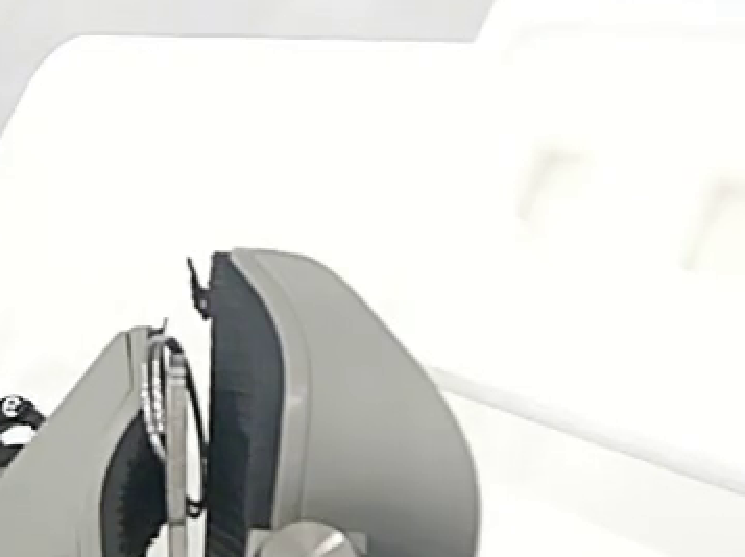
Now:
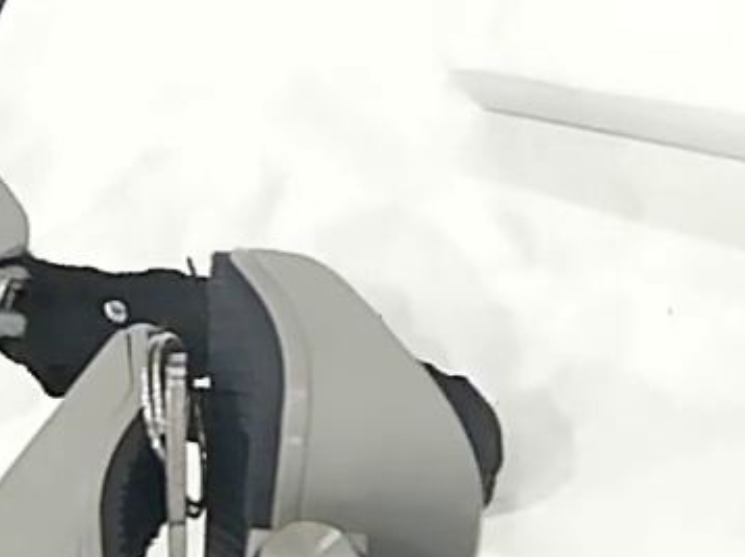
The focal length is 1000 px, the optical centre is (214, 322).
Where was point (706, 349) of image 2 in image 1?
out of view
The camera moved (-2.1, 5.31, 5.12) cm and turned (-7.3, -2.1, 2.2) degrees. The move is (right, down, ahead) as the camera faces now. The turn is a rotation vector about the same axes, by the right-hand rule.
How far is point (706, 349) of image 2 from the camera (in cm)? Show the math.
Match in image 1: out of view, so can't triangulate
Depth by eye ≈ 37.3 cm
